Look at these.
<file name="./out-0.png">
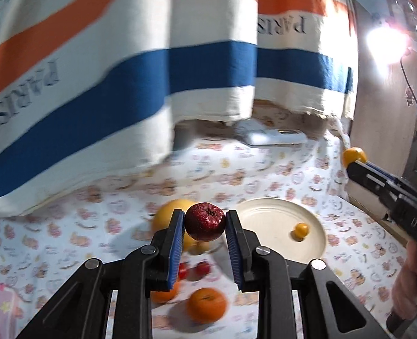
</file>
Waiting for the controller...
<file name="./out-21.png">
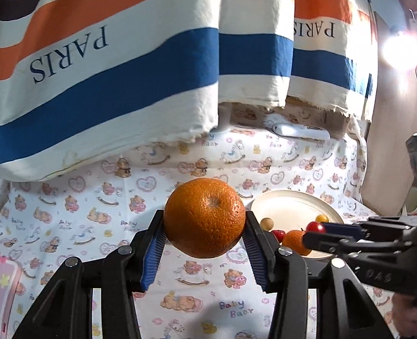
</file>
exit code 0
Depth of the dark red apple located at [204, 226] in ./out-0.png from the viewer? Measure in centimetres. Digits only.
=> 10.9
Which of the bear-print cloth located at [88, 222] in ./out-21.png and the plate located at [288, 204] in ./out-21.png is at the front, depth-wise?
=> bear-print cloth
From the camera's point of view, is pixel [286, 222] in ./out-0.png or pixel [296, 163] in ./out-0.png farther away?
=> pixel [296, 163] in ./out-0.png
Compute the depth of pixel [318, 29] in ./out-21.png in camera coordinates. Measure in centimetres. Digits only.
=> 24.6
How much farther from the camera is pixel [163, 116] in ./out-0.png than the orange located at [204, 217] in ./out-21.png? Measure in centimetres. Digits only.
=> 8.9
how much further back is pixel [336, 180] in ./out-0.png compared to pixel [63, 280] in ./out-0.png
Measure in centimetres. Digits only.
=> 27.6
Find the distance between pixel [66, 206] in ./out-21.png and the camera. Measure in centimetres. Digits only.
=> 27.3
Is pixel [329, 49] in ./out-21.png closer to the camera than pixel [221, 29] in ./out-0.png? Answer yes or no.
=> No.
